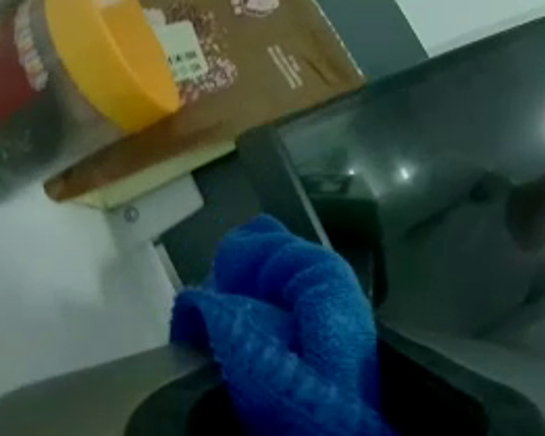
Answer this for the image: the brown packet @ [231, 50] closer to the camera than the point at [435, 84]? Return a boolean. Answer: False
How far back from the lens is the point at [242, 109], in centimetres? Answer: 17.1cm
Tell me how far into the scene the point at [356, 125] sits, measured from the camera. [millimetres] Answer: 119mm
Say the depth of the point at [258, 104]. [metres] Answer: 0.173m
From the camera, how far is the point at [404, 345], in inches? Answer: 3.2in
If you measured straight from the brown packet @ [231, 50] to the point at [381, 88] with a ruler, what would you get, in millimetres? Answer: 103mm
